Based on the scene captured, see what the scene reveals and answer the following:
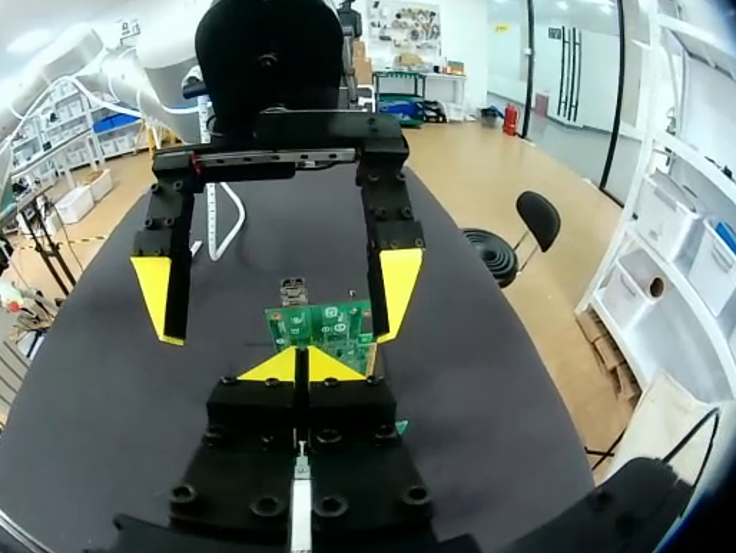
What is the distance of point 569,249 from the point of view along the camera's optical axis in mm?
1695

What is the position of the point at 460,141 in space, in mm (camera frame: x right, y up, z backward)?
(1107, 1486, -3091)

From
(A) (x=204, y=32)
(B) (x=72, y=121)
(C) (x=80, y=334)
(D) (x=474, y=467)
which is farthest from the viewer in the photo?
(B) (x=72, y=121)

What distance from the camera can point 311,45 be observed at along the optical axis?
3.86 inches

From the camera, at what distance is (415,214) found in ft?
1.75

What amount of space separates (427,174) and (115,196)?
3015 mm

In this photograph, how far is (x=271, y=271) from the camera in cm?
40.6

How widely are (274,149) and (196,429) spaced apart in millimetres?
261

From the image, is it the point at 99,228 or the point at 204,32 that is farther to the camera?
the point at 99,228

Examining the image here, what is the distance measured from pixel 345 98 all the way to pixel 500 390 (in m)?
2.22

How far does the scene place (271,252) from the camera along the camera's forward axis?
1.434ft

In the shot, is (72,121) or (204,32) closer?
(204,32)

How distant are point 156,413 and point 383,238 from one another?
29.0 cm

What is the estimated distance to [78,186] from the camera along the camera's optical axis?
195.8cm

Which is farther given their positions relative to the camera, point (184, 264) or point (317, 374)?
point (184, 264)

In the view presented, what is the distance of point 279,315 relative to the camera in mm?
172

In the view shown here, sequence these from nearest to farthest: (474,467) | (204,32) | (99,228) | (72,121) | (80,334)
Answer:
(204,32)
(474,467)
(80,334)
(99,228)
(72,121)

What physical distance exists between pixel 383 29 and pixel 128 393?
4103mm

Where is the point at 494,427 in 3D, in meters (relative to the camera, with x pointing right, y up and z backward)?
(0.129, -0.149, -0.252)

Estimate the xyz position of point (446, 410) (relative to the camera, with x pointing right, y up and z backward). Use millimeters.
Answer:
(80, -131, -270)

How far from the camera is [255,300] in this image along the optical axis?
1.199ft

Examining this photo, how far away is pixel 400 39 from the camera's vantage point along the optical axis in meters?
2.95

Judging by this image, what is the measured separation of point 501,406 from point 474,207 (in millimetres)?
1951
